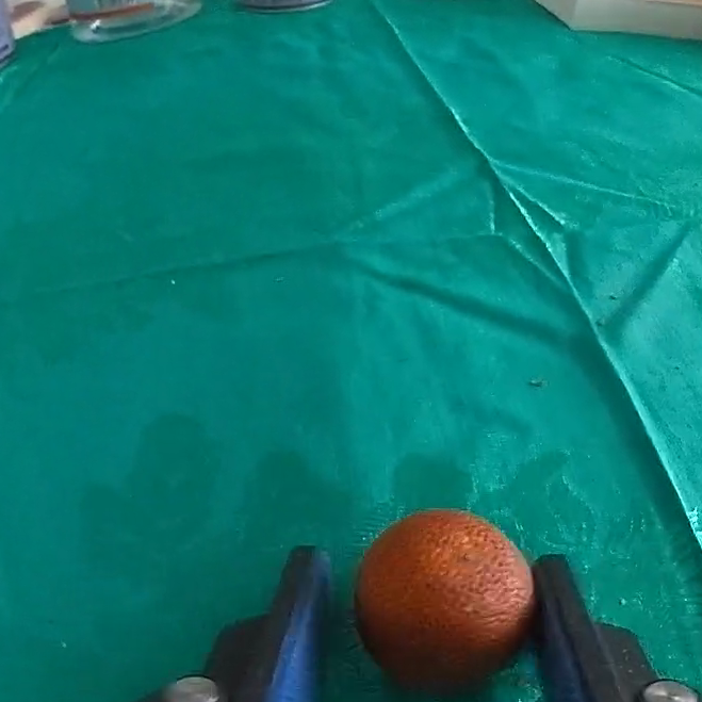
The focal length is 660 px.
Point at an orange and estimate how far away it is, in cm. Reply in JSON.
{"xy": [443, 613], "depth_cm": 9.8}
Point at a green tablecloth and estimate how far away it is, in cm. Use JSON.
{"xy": [219, 338], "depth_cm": 16.7}
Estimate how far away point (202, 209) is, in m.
0.20
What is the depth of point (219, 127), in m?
0.24
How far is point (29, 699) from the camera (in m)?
0.10
